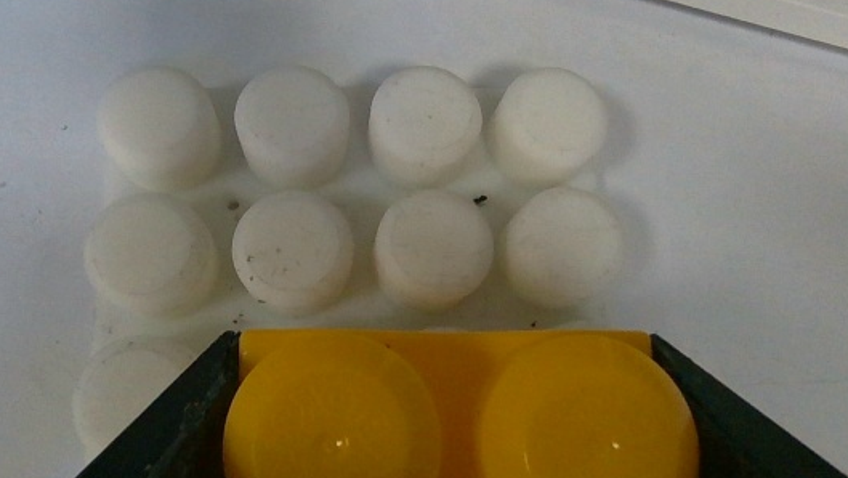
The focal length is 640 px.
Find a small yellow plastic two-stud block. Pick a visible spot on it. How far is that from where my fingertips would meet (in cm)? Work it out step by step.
Where the fingertips would meet: at (432, 376), depth ≈ 10.2 cm
Small yellow plastic two-stud block: at (372, 440), depth ≈ 7.3 cm
Forward = object depth - fingertip depth = 7.3 - 10.2 = -2.9 cm
Right of the fingertips ≈ -0.9 cm
Down from the fingertips ≈ 0.1 cm
Distance = √(forward² + right² + down²) = √((-2.9)² + (-0.9)² + 0.1²) = 3.0 cm
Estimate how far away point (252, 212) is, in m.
0.137
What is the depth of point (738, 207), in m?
0.176
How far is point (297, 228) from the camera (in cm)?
13.6
